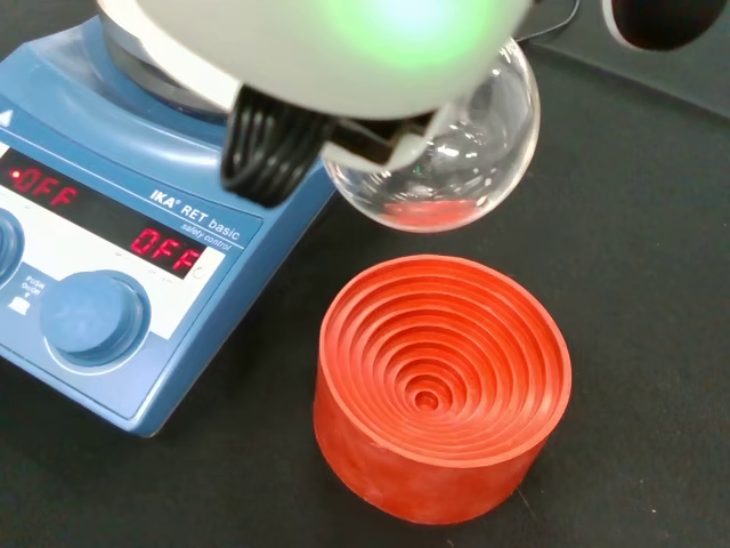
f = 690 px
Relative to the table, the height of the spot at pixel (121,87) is 6.1 centimeters.
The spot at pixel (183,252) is 4.9 centimeters above the table.
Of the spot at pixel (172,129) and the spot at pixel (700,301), the spot at pixel (700,301) is lower.
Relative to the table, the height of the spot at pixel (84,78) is 6.4 centimeters.
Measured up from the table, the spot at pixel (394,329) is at 2.6 centimeters.
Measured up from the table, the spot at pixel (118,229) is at 4.8 centimeters.
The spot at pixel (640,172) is 0.0 centimeters above the table.
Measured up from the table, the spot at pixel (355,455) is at 3.0 centimeters.
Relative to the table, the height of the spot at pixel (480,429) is 2.8 centimeters.
